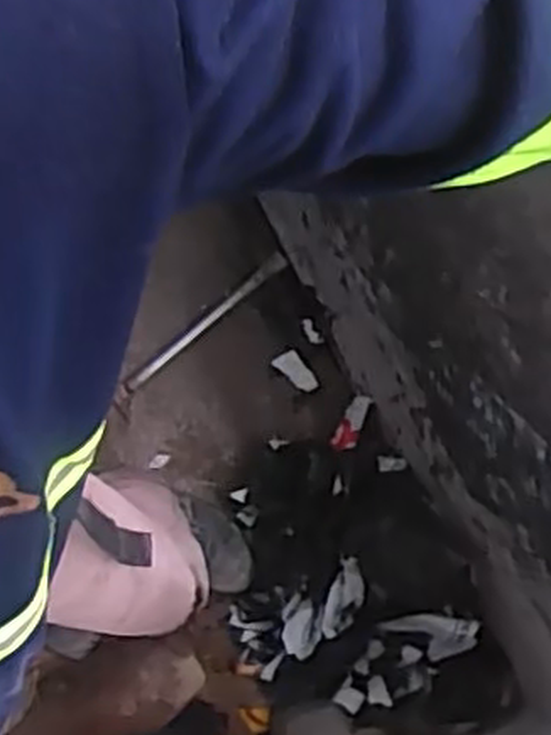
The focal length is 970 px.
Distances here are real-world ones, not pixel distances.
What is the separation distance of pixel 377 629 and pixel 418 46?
130.7 centimetres

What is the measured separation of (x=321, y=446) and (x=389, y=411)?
0.405 ft

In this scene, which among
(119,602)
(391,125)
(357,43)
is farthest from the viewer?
(119,602)

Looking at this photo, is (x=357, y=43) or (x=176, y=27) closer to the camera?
(x=176, y=27)

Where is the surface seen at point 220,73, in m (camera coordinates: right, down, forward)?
(-0.011, -0.057, 0.186)

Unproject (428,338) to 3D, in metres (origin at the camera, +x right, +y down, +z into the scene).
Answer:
(0.173, -0.034, 1.120)

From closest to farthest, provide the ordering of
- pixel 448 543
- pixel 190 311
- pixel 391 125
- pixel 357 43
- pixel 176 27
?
1. pixel 176 27
2. pixel 357 43
3. pixel 391 125
4. pixel 448 543
5. pixel 190 311

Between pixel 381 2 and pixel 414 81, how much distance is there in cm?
2.3

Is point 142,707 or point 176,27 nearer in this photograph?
point 176,27

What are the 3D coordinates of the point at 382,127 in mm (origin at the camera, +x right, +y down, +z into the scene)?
(25, -57, 230)

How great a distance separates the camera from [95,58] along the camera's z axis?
17.1 cm

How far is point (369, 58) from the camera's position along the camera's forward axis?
0.212 m

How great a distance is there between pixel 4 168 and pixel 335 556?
126.7 centimetres

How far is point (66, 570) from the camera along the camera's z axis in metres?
0.797

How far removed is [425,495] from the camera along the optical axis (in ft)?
4.555

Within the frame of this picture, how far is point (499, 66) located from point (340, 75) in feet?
0.138

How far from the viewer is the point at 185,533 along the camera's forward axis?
1.033 m

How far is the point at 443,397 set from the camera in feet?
3.798

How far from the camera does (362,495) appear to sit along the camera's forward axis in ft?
4.660

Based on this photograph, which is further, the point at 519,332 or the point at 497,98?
the point at 519,332

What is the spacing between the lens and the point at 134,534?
87.2cm

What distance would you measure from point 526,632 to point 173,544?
21.69 inches

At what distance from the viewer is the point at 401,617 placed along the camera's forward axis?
138.8cm
